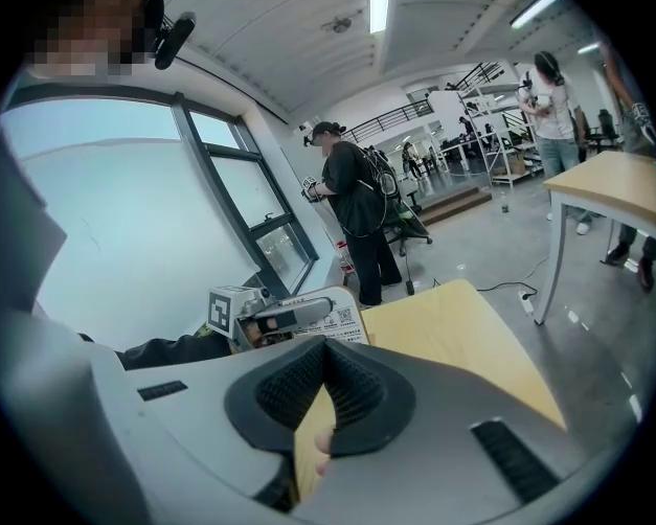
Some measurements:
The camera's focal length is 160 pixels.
Judging by eye, the white printed card at (x=338, y=320) is 20 cm from the camera.
The estimated depth of the point at (x=270, y=198) from the camera is 165 cm.
Straight-line distance, the white printed card at (x=338, y=320) to the point at (x=467, y=212): 274 cm.
The point at (x=279, y=199) is at a depth of 178 cm.
The camera sees the point at (x=223, y=214) at a depth of 101 cm.
The segment joining the point at (x=426, y=269) and the point at (x=363, y=316) has a length of 138 cm.
The direct distance between the point at (x=223, y=214) and the point at (x=372, y=279) works out to 127 cm.
The range from the camera to the point at (x=372, y=279) is 127 cm.
